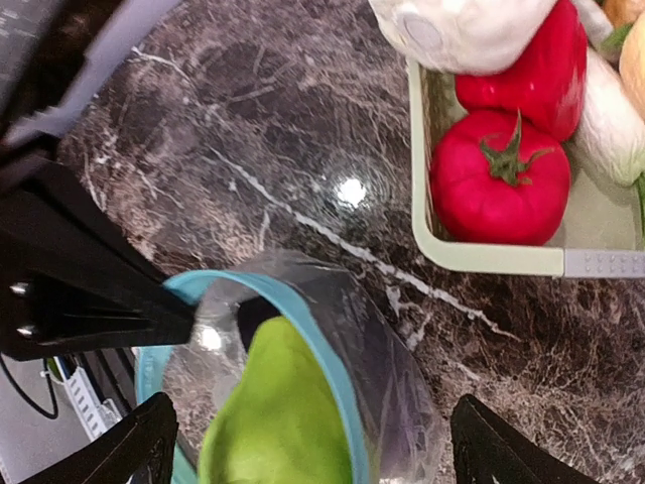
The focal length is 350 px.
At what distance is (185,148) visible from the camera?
0.298 metres

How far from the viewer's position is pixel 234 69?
300mm

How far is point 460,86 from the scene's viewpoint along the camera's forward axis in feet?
0.534

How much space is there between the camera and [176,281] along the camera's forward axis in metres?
0.110

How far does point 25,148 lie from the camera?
103 mm

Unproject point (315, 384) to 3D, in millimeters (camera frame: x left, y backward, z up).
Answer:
(-1, -105, -46)

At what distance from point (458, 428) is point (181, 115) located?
33.6 cm

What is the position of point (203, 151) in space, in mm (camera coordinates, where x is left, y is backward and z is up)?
(98, -290, 81)

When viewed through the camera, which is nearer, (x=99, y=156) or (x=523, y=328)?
(x=523, y=328)

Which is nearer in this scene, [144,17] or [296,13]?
[296,13]

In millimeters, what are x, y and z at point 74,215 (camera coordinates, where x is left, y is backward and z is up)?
(80, -97, 9)

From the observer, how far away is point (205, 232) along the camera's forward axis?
0.271 meters

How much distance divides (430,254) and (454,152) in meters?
0.058

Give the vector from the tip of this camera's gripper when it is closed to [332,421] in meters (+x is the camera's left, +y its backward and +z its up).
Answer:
(-0.005, -0.002, -0.003)

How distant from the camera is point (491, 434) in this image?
2.70 inches

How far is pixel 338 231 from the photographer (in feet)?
0.770

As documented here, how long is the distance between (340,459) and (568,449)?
0.610 ft

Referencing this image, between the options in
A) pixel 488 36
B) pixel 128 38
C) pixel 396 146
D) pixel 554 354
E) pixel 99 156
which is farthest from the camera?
pixel 128 38

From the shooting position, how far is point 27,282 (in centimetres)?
8.4

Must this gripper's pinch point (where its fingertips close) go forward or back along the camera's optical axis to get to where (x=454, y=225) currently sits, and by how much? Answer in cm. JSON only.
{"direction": "forward", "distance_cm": 6.6}

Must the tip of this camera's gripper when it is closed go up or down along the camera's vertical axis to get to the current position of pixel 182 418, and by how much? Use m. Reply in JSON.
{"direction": "down", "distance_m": 0.093}

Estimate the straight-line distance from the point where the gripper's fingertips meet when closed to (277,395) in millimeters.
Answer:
15

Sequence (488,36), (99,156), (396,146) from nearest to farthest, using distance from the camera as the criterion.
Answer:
(488,36), (396,146), (99,156)

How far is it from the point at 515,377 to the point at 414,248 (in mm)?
107

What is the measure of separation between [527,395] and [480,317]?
62 millimetres

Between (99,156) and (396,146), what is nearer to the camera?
(396,146)

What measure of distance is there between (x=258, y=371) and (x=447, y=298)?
0.137 metres
